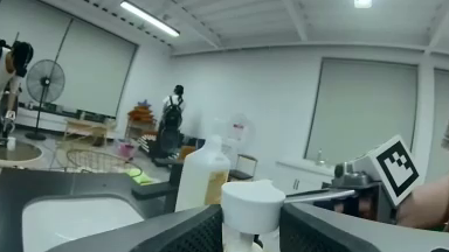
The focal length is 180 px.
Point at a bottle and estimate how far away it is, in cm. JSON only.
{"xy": [207, 167], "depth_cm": 33.2}
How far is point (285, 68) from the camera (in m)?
3.192
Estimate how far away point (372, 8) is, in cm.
182.1
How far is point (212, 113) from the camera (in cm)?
371.5
